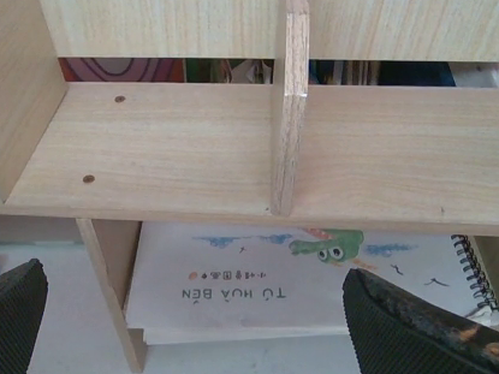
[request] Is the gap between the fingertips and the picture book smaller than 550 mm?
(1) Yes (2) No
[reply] 1
